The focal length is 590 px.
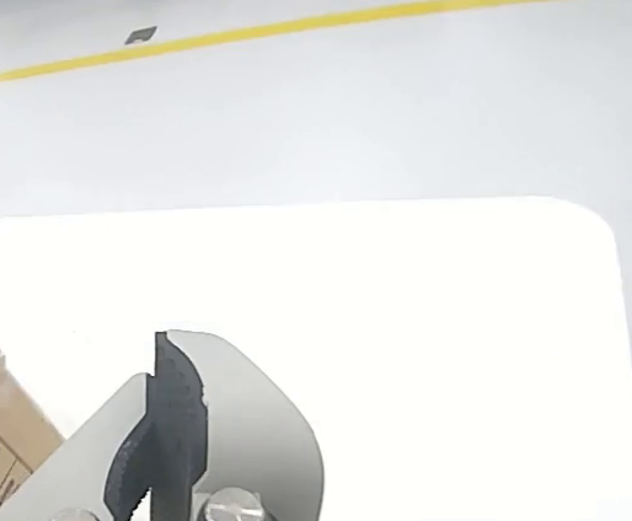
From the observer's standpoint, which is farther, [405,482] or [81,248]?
[81,248]

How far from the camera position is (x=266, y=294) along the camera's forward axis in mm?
455

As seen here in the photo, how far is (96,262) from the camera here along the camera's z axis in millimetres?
512

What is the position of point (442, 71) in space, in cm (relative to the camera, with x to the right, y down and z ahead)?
(33.6, -52.8, 191.4)

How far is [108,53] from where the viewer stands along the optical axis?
241.1 centimetres

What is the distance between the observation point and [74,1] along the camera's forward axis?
9.509 ft

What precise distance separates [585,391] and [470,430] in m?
0.069

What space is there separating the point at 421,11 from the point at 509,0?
26.6 centimetres

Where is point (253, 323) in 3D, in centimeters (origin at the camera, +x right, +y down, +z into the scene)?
(-4.7, 4.5, 43.5)

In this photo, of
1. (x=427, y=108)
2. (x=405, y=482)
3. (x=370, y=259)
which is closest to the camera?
(x=405, y=482)

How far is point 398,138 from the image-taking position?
5.568 ft

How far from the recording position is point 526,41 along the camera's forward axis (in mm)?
1975

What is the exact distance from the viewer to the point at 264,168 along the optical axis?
1.682 metres

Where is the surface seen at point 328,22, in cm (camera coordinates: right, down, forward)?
(2.1, -81.4, 226.2)

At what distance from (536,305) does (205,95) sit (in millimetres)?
1791

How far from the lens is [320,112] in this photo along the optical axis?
1.849 meters

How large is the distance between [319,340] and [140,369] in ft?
0.429

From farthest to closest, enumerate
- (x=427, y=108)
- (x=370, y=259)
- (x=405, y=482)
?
(x=427, y=108) → (x=370, y=259) → (x=405, y=482)

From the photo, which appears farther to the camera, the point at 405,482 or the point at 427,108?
the point at 427,108

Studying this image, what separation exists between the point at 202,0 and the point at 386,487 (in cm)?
262.8

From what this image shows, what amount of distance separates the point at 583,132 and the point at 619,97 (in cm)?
16.7

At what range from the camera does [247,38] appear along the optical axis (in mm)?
2277

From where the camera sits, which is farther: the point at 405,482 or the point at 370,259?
the point at 370,259
